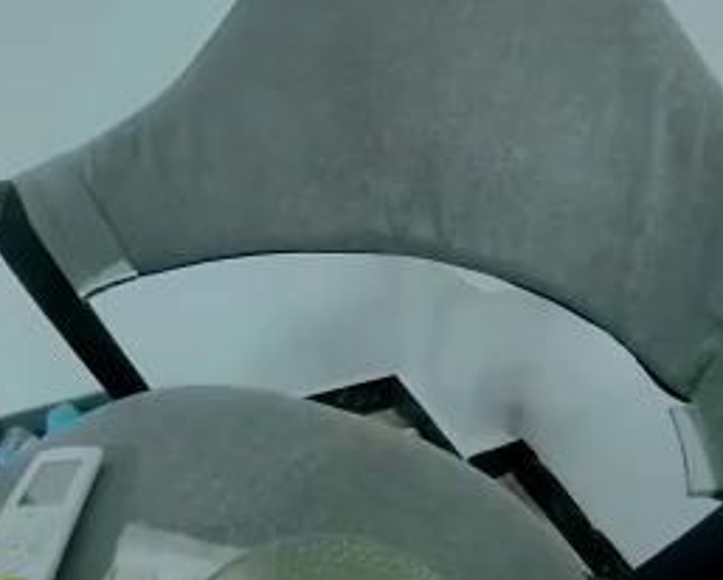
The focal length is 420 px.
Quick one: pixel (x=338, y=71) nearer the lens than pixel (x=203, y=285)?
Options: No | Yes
Yes
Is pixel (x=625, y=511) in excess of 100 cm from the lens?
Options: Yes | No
No
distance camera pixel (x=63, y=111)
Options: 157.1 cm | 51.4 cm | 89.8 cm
51.4 cm
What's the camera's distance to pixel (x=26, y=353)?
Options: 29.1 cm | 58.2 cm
58.2 cm
